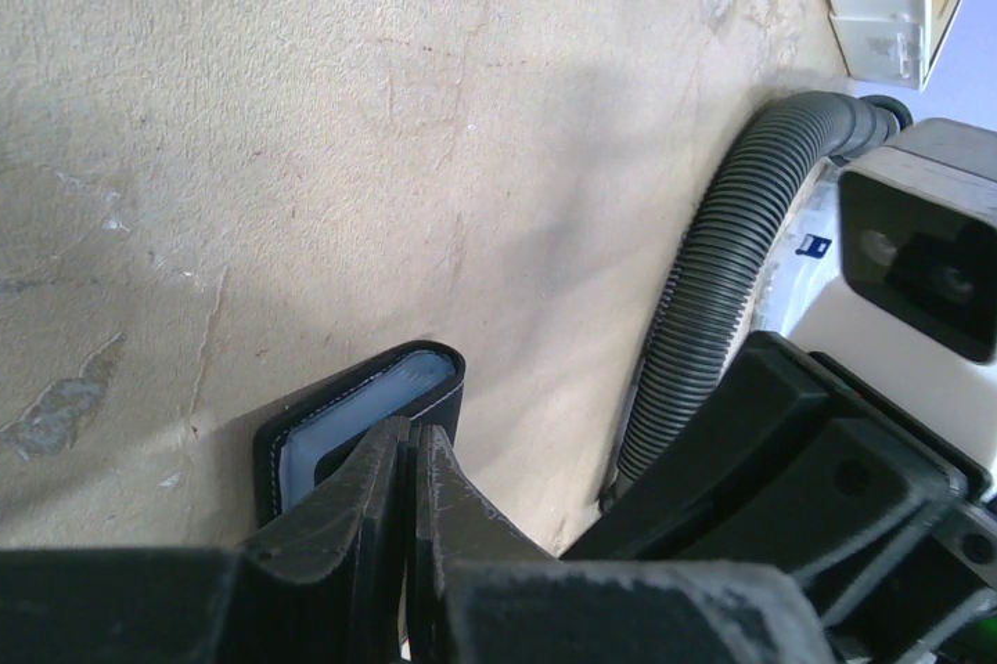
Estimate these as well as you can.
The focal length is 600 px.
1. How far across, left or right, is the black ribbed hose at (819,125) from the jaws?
0.248 meters right
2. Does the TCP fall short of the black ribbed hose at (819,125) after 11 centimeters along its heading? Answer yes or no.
yes
